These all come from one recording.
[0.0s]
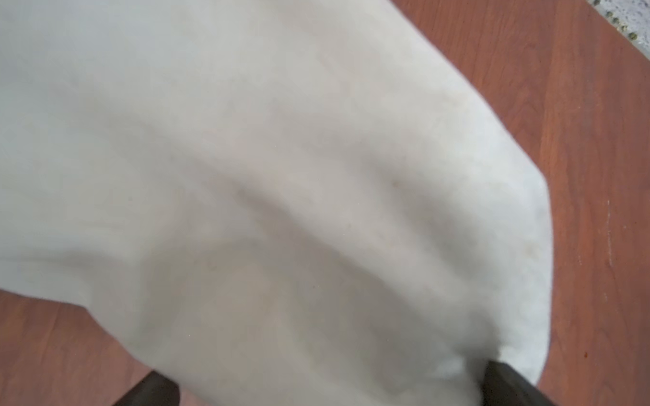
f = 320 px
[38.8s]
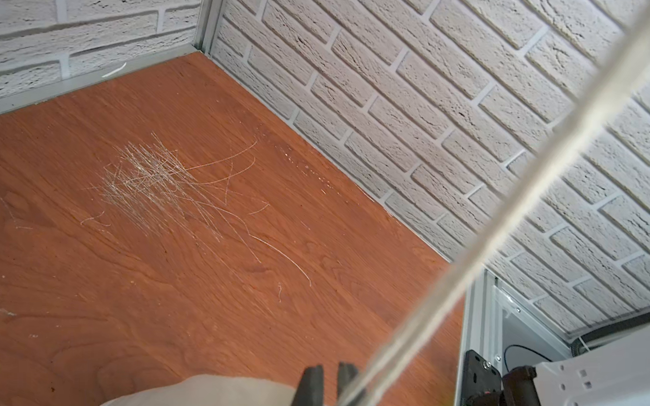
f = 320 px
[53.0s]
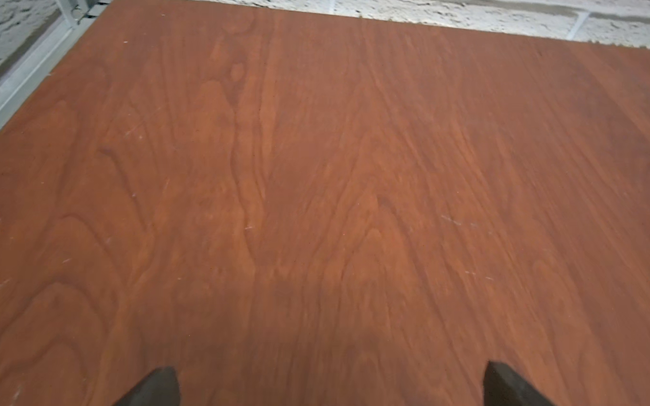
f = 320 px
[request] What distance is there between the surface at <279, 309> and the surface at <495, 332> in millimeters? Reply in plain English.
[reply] In the real scene, the surface at <279, 309> and the surface at <495, 332> are separated by 116 millimeters, point to point.
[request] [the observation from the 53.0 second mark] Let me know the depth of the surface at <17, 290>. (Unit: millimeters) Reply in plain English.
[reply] The surface at <17, 290> appears at a camera distance of 169 millimeters.
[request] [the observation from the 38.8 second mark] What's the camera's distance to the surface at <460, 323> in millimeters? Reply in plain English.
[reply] Along the camera's viewing axis, the surface at <460, 323> is 575 millimeters out.
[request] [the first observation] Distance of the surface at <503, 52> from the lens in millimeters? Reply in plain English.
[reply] The z-distance from the camera to the surface at <503, 52> is 236 millimeters.
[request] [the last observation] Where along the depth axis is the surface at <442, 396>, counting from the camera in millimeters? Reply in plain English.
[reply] Looking through the camera, the surface at <442, 396> is about 153 millimeters away.
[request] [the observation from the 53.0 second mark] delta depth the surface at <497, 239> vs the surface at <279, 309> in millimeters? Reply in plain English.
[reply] The additional distance from the camera to the surface at <497, 239>, beyond the surface at <279, 309>, is 36 millimeters.
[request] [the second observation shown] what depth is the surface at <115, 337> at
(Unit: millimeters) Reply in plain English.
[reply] In camera coordinates, the surface at <115, 337> has a depth of 333 millimeters.
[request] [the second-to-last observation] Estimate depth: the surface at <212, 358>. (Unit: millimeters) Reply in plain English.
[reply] The range from the camera to the surface at <212, 358> is 364 millimeters.
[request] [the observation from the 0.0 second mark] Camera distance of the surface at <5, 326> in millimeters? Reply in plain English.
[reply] The range from the camera to the surface at <5, 326> is 123 millimeters.
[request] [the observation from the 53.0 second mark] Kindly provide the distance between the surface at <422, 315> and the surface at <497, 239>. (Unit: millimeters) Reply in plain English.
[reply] distance from the surface at <422, 315> to the surface at <497, 239> is roughly 76 millimeters
